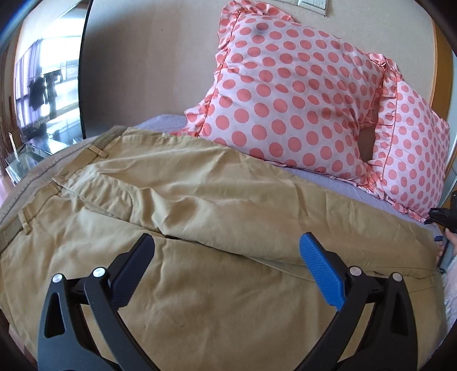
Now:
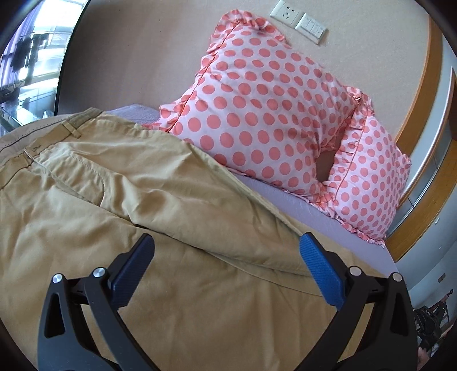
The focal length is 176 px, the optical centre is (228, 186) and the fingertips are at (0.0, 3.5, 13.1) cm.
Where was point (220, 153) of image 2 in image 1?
[255, 147]
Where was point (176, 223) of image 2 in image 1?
[208, 229]
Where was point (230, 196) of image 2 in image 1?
[272, 190]
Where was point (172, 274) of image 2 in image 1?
[208, 284]
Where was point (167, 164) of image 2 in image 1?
[200, 167]
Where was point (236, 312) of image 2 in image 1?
[278, 321]
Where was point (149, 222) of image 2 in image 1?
[180, 231]
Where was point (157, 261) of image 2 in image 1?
[191, 271]
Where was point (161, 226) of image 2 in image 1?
[193, 234]
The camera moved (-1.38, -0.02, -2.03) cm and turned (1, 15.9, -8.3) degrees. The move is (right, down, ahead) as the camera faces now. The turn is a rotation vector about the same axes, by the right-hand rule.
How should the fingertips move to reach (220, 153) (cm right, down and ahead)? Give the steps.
Same point in image 1: (255, 147)
Lens distortion: small
Without the rotation = (255, 147) rotated by (-1, -15.9, 8.3) degrees = (211, 151)
Disparity in x = 211 - 220 = -9 px, too small to triangulate
Estimated depth ≈ 34.2 cm
Right of the camera = (x - centre x) * depth / focal length = (220 - 228) * 34.2 / 176 = -1.6 cm
Down from the camera = (y - centre y) * depth / focal length = (153 - 186) * 34.2 / 176 = -6.4 cm
Offset = (right, down, depth) - fingertips = (-1.6, -6.4, 34.2) - (0.0, 3.5, 13.1) = (-1.6, -9.9, 21.1) cm
Would closing now pinch that exact spot? no
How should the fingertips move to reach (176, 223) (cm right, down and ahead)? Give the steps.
Same point in image 1: (208, 229)
Lens distortion: too large to triangulate
Estimated depth ≈ 16.2 cm
Right of the camera ≈ -5.1 cm
Down from the camera ≈ 3.6 cm
Offset = (right, down, depth) - fingertips = (-5.1, 3.6, 16.2) - (0.0, 3.5, 13.1) = (-5.1, 0.1, 3.1) cm
Would closing now pinch that exact spot? no
